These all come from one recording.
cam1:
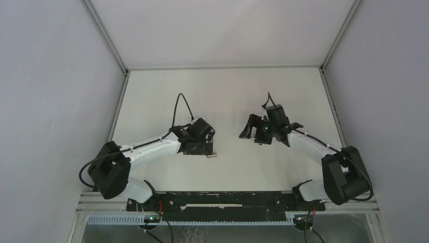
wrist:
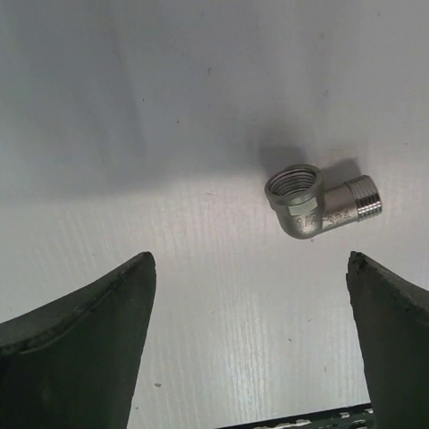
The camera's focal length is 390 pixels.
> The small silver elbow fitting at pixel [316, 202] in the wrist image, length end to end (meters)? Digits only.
0.046
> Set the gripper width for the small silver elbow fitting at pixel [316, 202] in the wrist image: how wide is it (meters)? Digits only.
0.030
